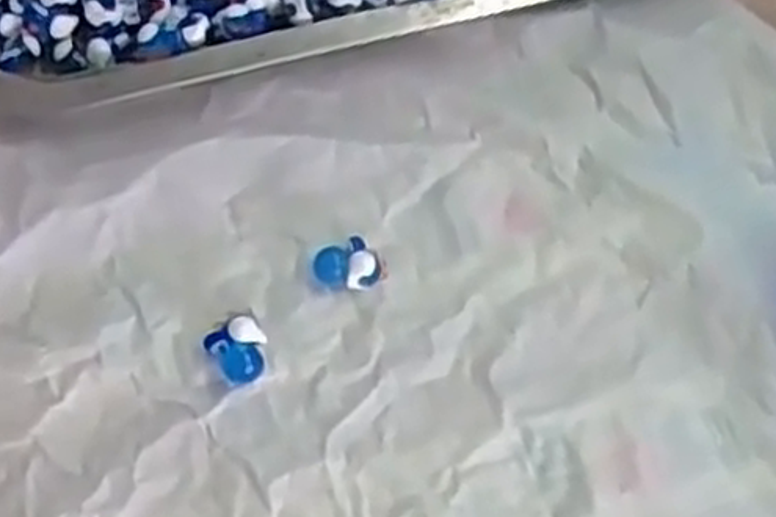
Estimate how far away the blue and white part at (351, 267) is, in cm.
35.6
